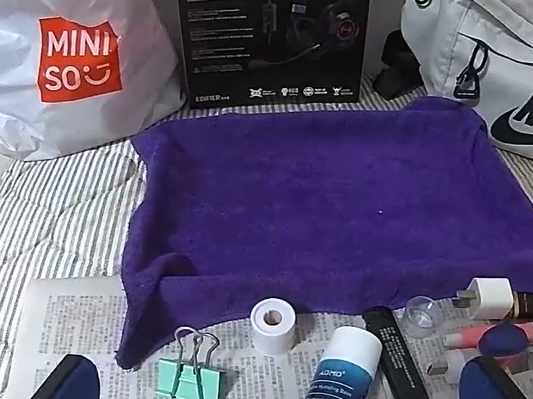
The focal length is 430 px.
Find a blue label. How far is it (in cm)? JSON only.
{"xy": [340, 386], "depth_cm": 23.5}
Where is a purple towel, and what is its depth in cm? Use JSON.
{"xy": [348, 212], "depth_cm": 37.3}
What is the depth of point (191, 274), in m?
0.32
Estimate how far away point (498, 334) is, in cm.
25.4
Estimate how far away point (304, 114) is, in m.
0.42
